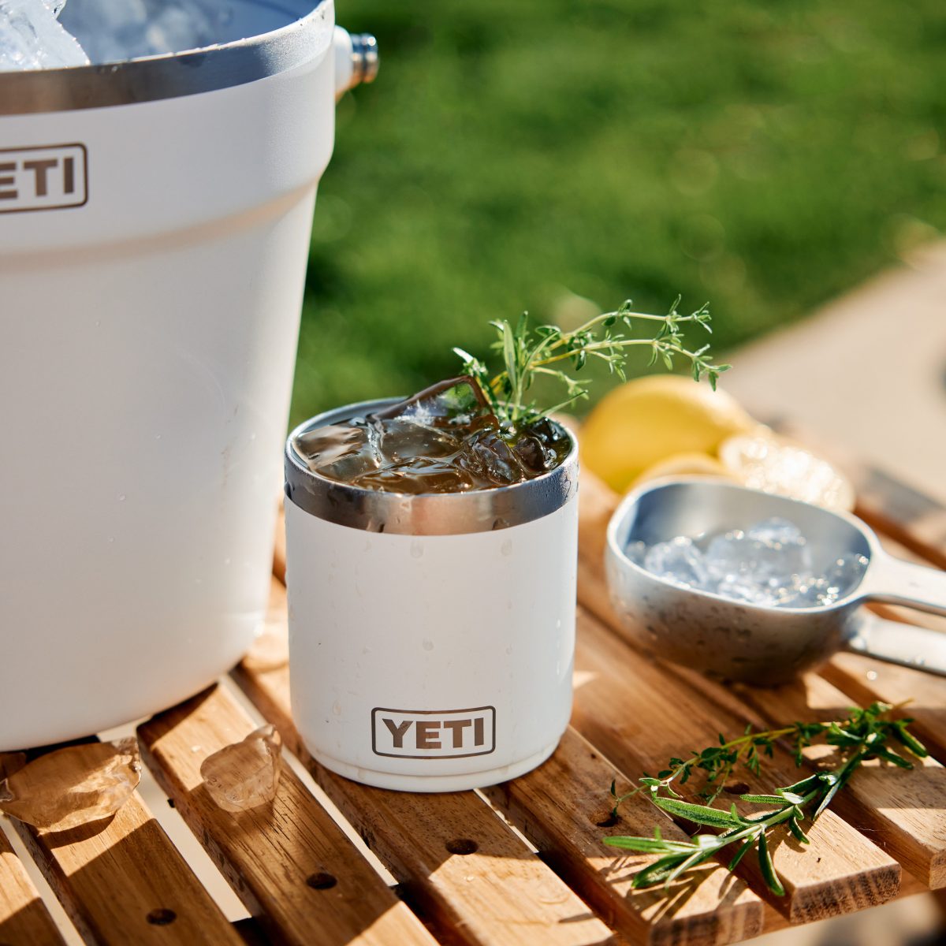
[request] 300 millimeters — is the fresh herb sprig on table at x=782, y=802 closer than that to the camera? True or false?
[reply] False.
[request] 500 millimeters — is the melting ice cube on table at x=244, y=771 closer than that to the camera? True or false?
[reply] False.
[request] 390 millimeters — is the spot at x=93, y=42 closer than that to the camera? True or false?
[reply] False.
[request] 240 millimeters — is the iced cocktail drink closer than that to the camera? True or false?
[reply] False.
